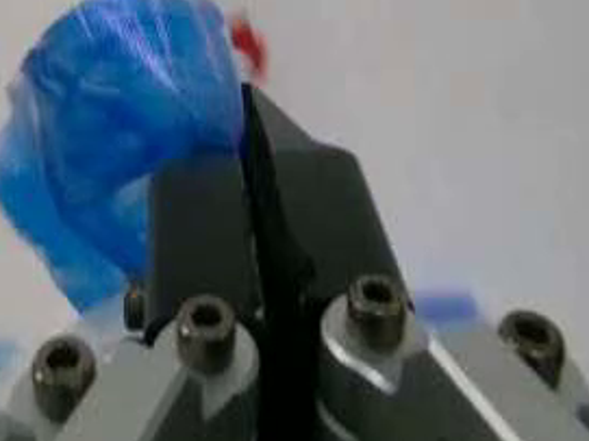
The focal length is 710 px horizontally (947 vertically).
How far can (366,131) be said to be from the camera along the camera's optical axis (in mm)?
485

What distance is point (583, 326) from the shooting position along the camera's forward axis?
0.465m

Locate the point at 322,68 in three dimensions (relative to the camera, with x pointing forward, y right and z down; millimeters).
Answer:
(490, 18, -78)

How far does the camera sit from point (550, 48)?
1.529ft

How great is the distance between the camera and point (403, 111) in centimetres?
48.1

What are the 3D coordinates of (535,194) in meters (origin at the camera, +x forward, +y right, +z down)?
(0.469, 0.145, -0.014)

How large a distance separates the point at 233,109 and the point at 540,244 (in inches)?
14.95

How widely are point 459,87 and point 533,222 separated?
0.250 feet

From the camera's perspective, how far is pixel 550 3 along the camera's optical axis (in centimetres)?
46.6

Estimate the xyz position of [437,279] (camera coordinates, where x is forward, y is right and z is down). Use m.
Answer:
(0.478, 0.088, 0.027)

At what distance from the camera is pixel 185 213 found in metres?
0.106

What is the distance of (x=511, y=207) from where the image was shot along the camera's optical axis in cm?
47.1

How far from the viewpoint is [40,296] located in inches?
20.80

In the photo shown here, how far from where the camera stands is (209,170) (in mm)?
114
